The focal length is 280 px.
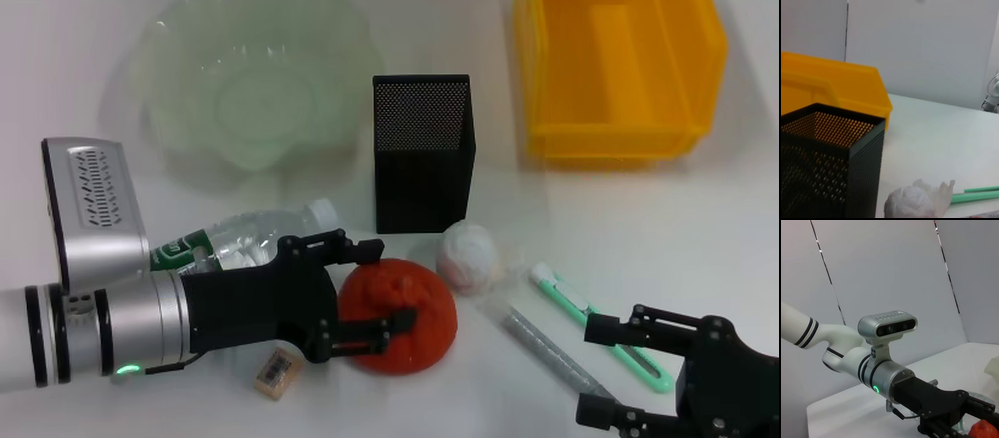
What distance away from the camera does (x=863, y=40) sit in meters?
0.794

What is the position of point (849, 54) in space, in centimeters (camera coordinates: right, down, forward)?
(-12.0, -16.1, 81.4)

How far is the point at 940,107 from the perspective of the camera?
0.703 metres

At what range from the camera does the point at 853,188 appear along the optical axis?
0.647 feet

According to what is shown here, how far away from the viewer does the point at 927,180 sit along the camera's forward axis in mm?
358

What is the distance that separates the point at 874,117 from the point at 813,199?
0.277 feet

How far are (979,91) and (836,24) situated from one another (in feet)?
1.387

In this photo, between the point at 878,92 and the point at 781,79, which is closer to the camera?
the point at 781,79

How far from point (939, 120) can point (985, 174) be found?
0.725ft

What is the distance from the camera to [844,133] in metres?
0.257

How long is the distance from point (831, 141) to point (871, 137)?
6.7cm

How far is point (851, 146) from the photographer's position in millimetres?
180

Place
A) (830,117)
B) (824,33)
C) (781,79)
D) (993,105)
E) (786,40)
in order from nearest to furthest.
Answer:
1. (830,117)
2. (781,79)
3. (786,40)
4. (824,33)
5. (993,105)

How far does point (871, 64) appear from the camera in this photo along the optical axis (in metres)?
0.805

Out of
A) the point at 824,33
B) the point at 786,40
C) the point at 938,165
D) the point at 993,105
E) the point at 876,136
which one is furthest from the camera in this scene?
the point at 993,105

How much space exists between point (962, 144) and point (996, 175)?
0.326 ft

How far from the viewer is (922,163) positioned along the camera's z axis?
401 millimetres

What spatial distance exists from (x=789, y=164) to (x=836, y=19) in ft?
2.010

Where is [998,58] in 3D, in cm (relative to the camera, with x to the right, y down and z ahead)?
(90.8, -42.2, 237.0)

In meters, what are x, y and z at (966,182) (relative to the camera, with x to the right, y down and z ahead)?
(0.099, 0.096, 0.364)

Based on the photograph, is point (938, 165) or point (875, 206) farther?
point (938, 165)

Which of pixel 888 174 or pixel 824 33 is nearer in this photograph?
pixel 888 174

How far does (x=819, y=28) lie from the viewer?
2.194 feet
